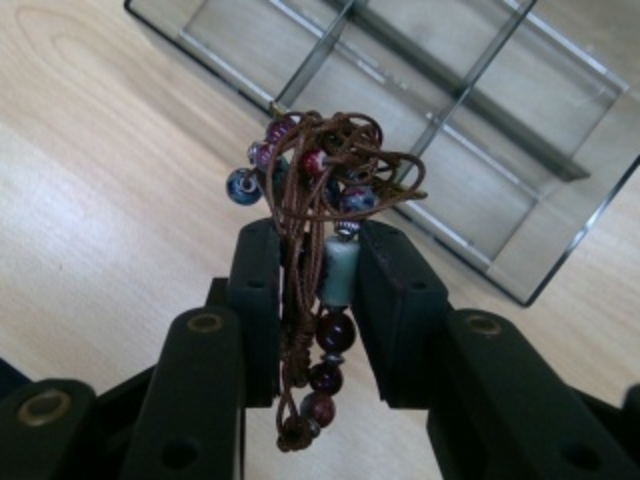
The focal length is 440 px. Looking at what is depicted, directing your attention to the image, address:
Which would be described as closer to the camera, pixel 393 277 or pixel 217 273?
pixel 393 277

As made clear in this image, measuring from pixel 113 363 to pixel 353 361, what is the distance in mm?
113

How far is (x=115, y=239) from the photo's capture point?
0.196m

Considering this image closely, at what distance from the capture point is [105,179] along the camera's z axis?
19.5 cm

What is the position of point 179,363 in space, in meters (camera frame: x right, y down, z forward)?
(-0.020, 0.018, 0.061)

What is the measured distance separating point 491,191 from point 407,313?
149 mm

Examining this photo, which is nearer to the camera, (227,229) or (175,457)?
(175,457)

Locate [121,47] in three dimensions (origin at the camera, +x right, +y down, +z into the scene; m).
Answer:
(-0.093, -0.090, 0.194)

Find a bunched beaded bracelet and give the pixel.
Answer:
[321, 215]

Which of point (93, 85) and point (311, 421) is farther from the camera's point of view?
point (93, 85)

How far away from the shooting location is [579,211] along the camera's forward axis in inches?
8.19

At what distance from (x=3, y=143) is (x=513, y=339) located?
0.225 meters

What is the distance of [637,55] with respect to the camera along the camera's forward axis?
0.208 meters

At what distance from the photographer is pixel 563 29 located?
20.6cm

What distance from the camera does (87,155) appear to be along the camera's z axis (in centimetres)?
19.4

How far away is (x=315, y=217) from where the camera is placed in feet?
0.305

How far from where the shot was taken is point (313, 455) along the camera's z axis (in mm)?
204

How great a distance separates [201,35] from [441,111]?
11.6cm
